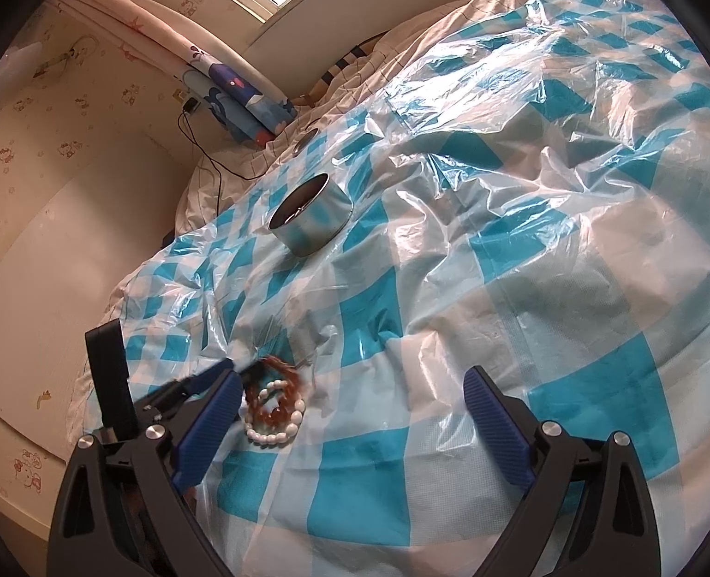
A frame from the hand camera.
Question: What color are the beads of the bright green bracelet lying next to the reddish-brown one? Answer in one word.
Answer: White

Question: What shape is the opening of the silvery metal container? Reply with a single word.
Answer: Round

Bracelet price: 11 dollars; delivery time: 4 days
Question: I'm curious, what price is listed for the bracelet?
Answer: The bracelet is listed at 11 dollars.

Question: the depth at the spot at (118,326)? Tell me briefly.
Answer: The spot at (118,326) appears at a camera distance of 135mm.

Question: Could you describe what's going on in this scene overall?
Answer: A gripper with two dark fingers hovers over a bed-like surface covered by a shiny, wrinkled checked plastic sheet. Beaded bracelets lie near the left finger, and an open metal container sits farther back. A patterned curtain and a wall with small printed designs are visible behind.

